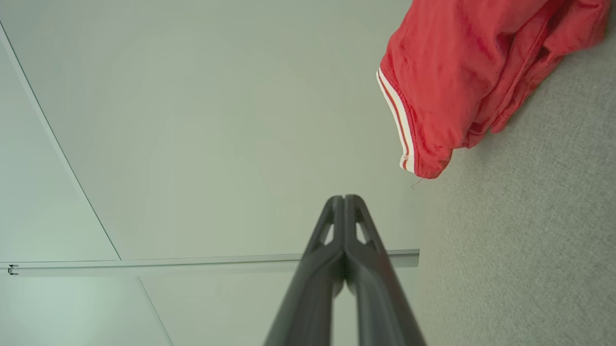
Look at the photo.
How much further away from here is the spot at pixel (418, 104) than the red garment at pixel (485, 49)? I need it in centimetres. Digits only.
5.8
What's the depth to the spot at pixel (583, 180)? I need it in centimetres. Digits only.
13.3
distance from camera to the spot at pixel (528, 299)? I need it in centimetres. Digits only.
17.7
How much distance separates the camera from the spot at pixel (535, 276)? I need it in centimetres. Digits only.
17.0
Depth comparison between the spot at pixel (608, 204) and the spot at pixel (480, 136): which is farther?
spot at pixel (480, 136)
